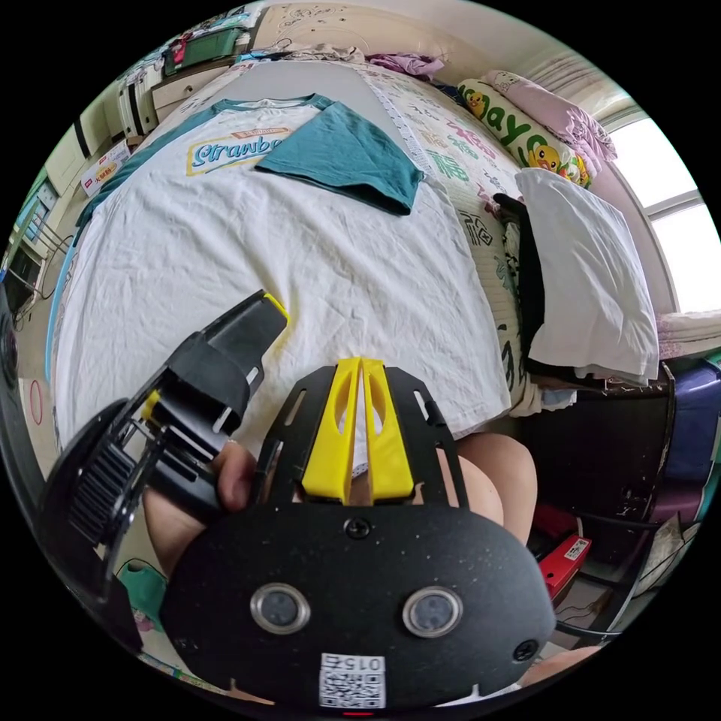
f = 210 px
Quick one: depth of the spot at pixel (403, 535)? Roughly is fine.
Approximately 0.04 metres.
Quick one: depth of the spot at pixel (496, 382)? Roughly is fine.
Approximately 0.28 metres.
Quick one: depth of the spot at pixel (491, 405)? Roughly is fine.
Approximately 0.28 metres.
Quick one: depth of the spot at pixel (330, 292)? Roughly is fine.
Approximately 0.22 metres.
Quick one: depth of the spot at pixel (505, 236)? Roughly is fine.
Approximately 0.37 metres.
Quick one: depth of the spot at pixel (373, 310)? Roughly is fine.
Approximately 0.23 metres.
